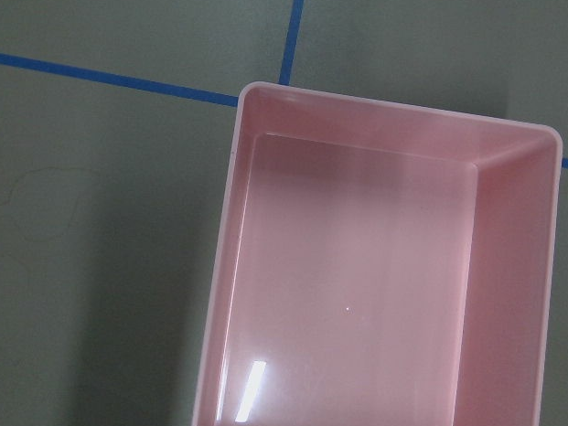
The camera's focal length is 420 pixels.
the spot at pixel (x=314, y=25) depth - 41.6 cm
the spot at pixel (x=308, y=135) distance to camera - 39.4 cm
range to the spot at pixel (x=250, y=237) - 39.4 cm
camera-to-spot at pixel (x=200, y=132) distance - 40.1 cm
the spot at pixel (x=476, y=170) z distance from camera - 41.2 cm
